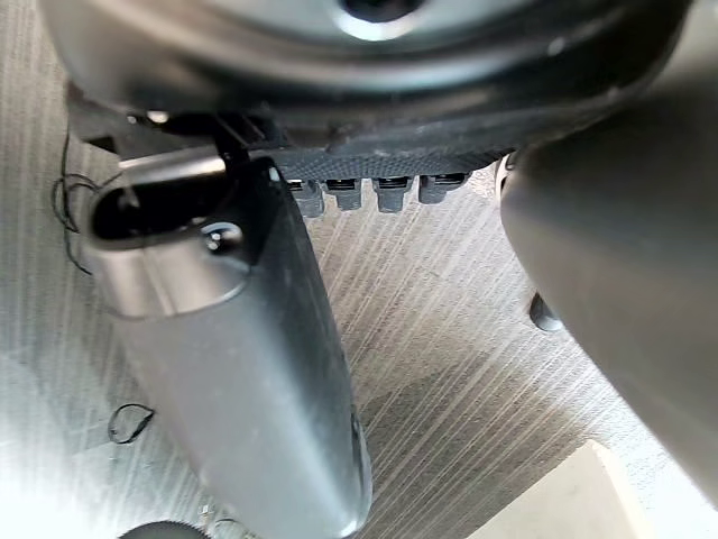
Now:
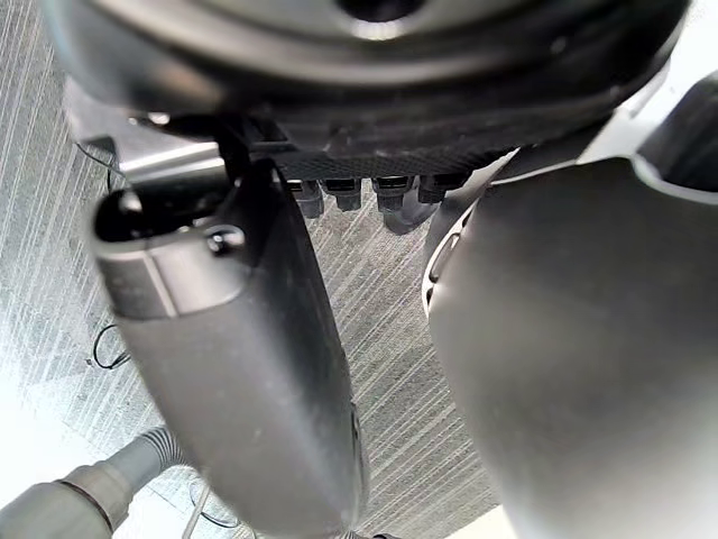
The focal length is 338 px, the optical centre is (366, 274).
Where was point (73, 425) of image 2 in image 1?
[113, 483]
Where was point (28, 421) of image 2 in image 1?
[77, 484]
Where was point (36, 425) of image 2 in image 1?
[83, 486]
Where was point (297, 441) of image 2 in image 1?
moved
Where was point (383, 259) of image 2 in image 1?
hidden
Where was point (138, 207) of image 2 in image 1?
on the gripper
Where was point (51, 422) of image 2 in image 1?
[95, 483]
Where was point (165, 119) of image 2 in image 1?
moved
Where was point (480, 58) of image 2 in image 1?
on the gripper
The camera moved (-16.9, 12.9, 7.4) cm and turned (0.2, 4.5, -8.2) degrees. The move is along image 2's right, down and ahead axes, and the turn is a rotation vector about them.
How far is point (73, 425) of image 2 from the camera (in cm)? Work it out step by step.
Match in image 1: (113, 483)
Lens distortion: small
With the camera's turn undone = (113, 483) rotated by (-0.2, -4.5, 8.2) degrees = (38, 456)
Parallax in x = 38 - 73 = -35 px
Pixels from centre = 38 - 366 = -328 px
Depth = (focal length * move right - pixels from centre * move ahead) / parallax = (338 * (-16.9) - (-328) * 7.4) / (-35) = (-5712.2 - (-2427.2)) / (-35) = -3285 / (-35) = 93.9 cm
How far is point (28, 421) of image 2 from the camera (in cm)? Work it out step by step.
Match in image 1: (77, 484)
Lens distortion: too large to triangulate
Estimated depth: about 95.5 cm
